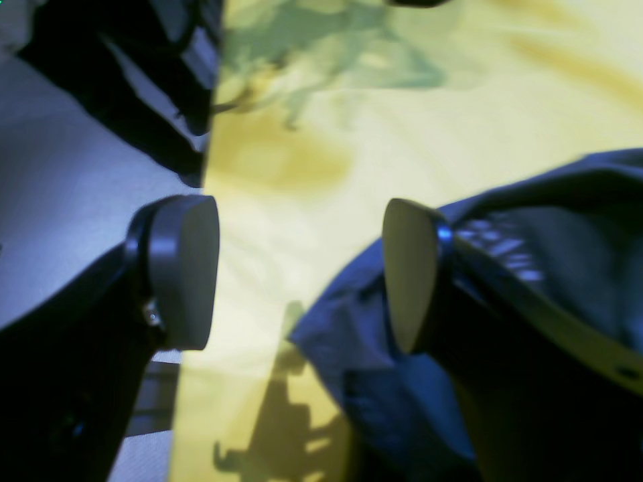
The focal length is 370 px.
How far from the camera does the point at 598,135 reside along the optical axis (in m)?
0.242

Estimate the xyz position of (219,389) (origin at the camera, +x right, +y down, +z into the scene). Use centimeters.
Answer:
(-7.1, 10.3, 24.8)

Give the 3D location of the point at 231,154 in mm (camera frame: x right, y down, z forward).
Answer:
(-80, -76, 319)

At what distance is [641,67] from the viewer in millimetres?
250

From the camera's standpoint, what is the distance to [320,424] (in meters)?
0.225

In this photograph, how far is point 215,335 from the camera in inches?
10.39

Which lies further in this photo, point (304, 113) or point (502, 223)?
point (304, 113)

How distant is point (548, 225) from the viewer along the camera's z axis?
22.1 centimetres

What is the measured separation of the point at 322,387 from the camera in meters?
0.232

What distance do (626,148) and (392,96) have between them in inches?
6.05

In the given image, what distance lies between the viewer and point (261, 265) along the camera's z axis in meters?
0.274

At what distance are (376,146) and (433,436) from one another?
0.195 metres

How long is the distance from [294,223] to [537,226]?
0.157 metres

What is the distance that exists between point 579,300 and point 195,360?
0.793 ft

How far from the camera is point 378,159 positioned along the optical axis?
0.278m

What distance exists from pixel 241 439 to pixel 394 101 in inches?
10.54

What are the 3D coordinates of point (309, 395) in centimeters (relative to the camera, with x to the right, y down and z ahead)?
(-0.8, 9.8, 23.3)

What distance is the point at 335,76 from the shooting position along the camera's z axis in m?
0.317

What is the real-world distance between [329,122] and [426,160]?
87 millimetres

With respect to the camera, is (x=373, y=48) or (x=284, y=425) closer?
(x=284, y=425)
